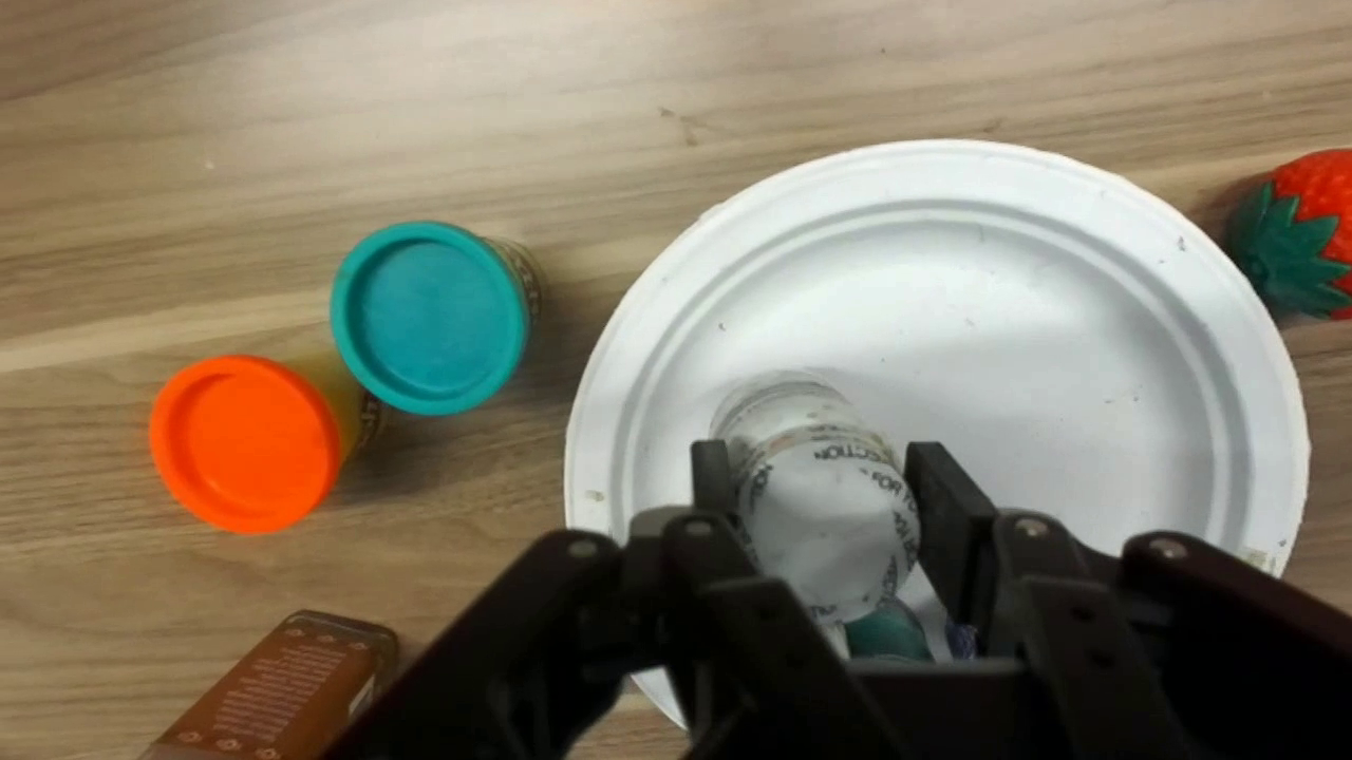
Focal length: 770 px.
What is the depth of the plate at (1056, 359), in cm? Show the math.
Actual size ≈ 19.4 cm
Edges: (603, 330), (1293, 367)
Apparent size = sqrt((1293 - 603)^2 + (367 - 330)^2) = 691 px
Depth = focal length * actual size / apparent size = 770 * 19.4 / 691 = 21.6 cm
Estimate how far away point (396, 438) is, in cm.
26.8
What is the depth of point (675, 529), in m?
0.126
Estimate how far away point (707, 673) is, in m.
0.101
